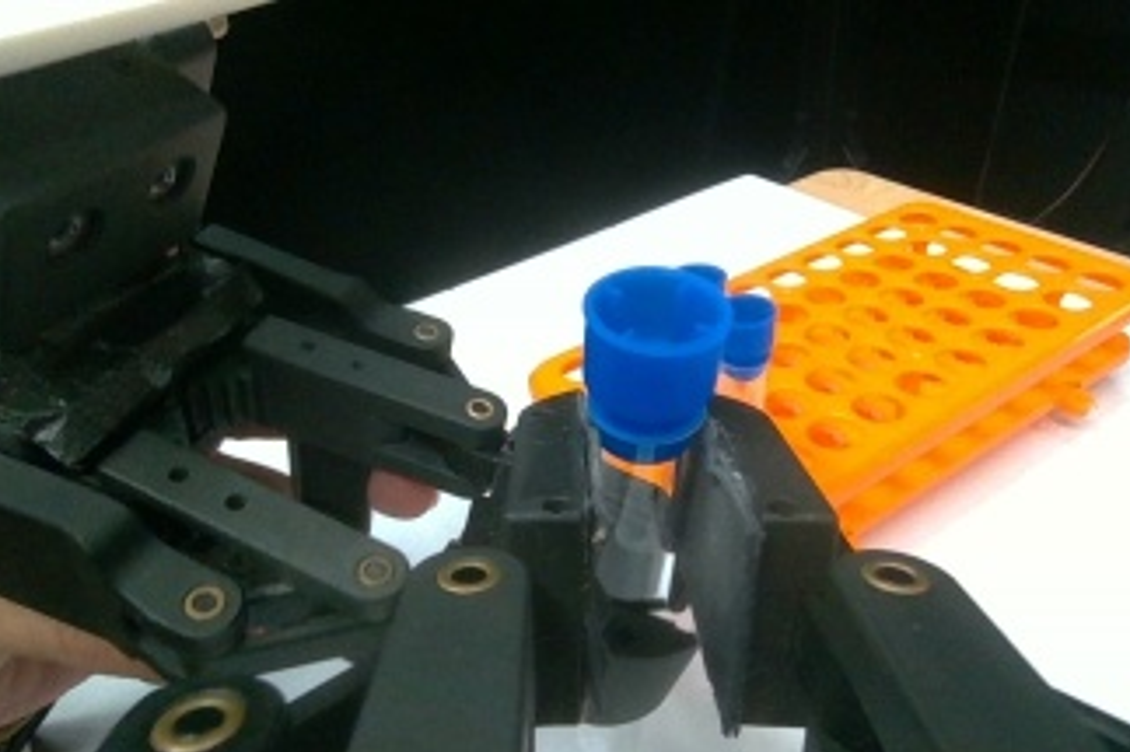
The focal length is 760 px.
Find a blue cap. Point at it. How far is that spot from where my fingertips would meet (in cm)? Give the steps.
Where the fingertips would meet: at (621, 462), depth ≈ 11.2 cm
Blue cap: at (659, 320), depth ≈ 7.5 cm
Forward = object depth - fingertip depth = 7.5 - 11.2 = -3.7 cm
Right of the fingertips ≈ 0.1 cm
Down from the fingertips ≈ -1.6 cm
Straight-line distance = √(forward² + right² + down²) = √((-3.7)² + 0.1² + (-1.6)²) = 4.0 cm
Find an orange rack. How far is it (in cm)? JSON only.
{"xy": [953, 320], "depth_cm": 31.2}
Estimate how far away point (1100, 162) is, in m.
1.272
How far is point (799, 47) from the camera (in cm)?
142.0
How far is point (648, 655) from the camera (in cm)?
9.0
